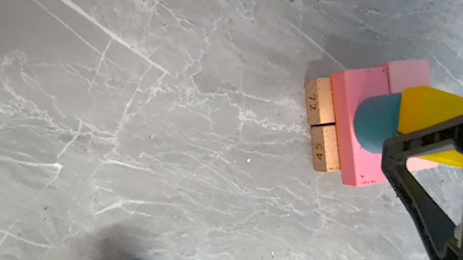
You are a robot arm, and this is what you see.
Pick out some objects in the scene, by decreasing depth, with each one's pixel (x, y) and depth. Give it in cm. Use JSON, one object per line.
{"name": "wooden block", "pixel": [402, 75], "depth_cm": 25.7}
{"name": "wooden block", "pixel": [324, 137], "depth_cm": 25.5}
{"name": "wooden block", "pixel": [319, 96], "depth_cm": 25.5}
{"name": "pink block", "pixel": [359, 167], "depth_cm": 24.4}

